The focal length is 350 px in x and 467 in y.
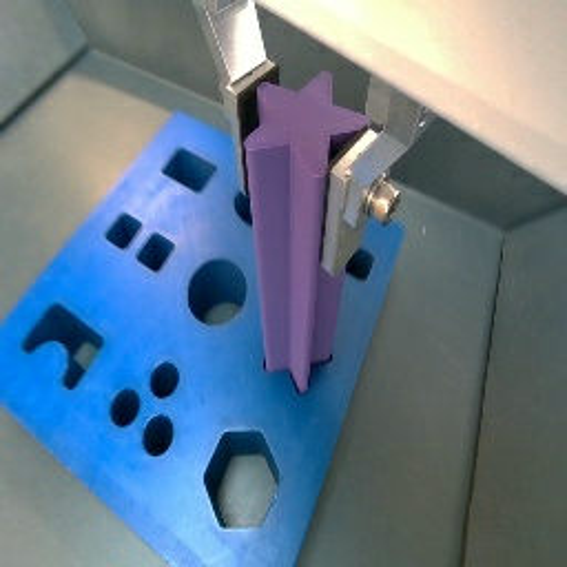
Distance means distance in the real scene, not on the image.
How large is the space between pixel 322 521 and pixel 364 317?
0.356ft

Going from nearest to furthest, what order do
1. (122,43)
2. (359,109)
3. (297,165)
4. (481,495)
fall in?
1. (297,165)
2. (481,495)
3. (359,109)
4. (122,43)

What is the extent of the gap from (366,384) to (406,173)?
0.171 meters

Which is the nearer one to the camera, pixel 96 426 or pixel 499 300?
pixel 96 426

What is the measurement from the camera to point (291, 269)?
0.155 meters

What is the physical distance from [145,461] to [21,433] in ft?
0.413

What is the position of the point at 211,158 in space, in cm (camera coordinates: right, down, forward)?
(-5.8, -8.3, 30.5)

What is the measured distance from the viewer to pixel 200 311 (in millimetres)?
284

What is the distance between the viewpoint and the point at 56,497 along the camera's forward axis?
0.782ft

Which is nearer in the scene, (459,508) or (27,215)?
(459,508)

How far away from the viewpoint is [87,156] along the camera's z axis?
374 millimetres

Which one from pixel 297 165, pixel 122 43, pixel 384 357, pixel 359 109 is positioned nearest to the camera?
pixel 297 165

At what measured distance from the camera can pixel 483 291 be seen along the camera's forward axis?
1.019 ft

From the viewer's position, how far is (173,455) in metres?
0.203

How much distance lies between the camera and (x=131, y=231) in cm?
29.1

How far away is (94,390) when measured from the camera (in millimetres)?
219

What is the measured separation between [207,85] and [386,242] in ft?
0.847

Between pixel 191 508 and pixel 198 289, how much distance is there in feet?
0.395

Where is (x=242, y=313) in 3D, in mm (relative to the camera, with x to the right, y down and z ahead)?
(-24, 16, 242)

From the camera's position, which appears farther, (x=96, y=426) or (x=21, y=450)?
(x=21, y=450)

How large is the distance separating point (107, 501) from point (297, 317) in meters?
0.135

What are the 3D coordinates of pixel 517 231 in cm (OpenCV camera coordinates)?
(22.7, -3.7, 32.3)

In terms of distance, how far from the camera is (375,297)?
0.249 m
